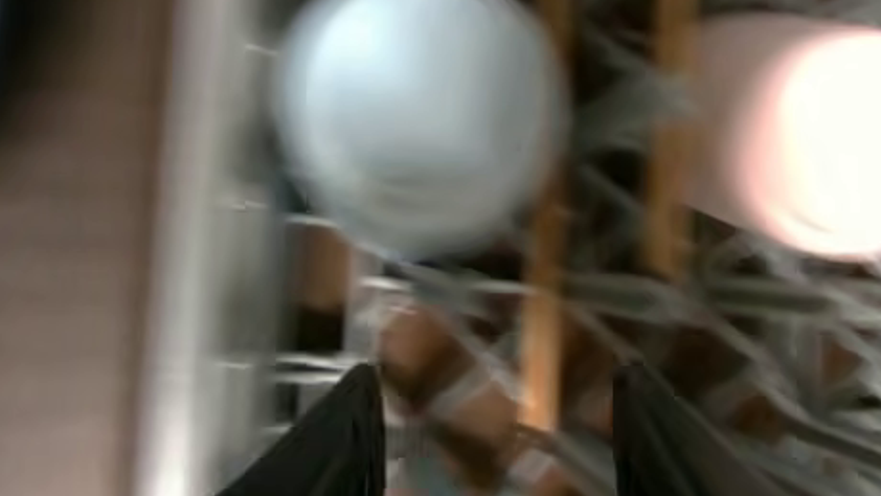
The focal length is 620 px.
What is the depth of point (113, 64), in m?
0.209
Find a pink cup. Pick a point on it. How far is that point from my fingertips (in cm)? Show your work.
Where the fingertips would meet: at (483, 415), depth: about 9.5 cm
Pink cup: at (841, 140), depth: about 14.8 cm
Forward = object depth - fingertip depth = 14.8 - 9.5 = 5.3 cm
Right of the fingertips: about 8.6 cm
Down from the fingertips: about -4.6 cm
Straight-line distance = sqrt(forward^2 + right^2 + down^2) = sqrt(5.3^2 + 8.6^2 + (-4.6)^2) = 11.1 cm
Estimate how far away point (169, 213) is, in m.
0.208
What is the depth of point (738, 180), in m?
0.154
